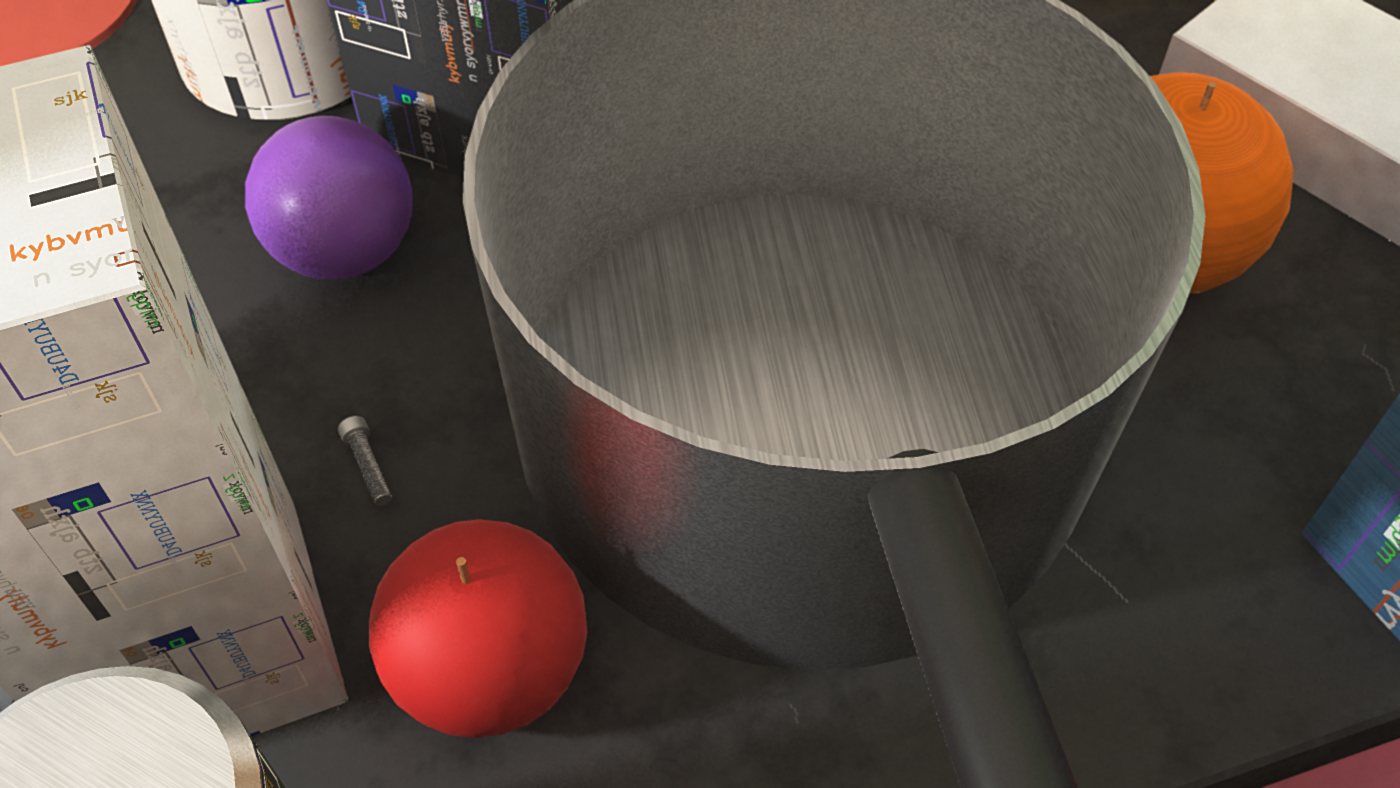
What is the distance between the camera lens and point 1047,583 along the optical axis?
0.436m

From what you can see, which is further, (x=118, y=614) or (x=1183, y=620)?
(x=1183, y=620)

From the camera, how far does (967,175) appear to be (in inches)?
19.33

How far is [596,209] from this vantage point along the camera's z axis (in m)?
0.487

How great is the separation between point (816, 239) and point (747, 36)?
0.083m

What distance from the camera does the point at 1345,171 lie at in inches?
20.33

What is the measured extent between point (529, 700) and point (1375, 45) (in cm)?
40.3

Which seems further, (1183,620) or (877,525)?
(1183,620)

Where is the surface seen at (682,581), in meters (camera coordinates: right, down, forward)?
(-0.005, 0.052, 0.390)

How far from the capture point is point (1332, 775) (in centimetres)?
107.3

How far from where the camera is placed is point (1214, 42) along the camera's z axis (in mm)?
534

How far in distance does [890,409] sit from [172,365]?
0.256m

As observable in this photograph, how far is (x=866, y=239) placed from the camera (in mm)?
514

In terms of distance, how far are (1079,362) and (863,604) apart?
0.141 meters

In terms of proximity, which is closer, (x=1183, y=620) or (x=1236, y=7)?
(x=1183, y=620)

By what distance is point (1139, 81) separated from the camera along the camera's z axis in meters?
0.403

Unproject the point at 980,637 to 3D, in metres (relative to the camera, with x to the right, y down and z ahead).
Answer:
(0.058, 0.050, 0.290)

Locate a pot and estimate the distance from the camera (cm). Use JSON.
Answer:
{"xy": [831, 320], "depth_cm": 49.2}
